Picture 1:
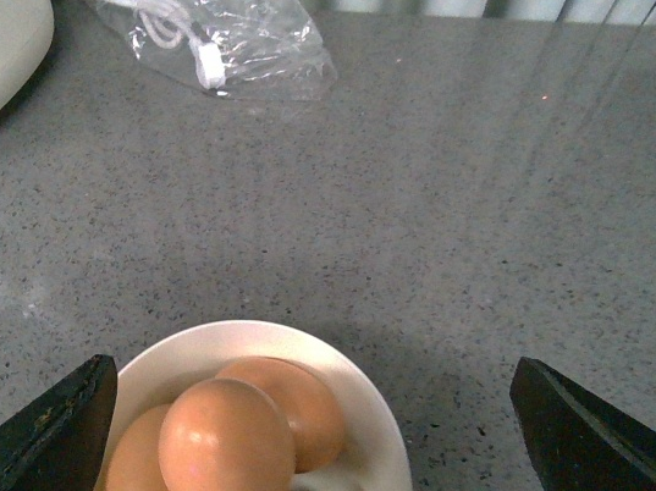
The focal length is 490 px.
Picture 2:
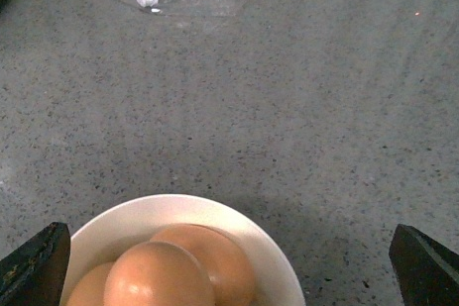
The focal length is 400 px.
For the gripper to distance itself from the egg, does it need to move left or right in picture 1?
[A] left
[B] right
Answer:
[B] right
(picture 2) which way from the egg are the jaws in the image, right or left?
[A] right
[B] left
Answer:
[A] right
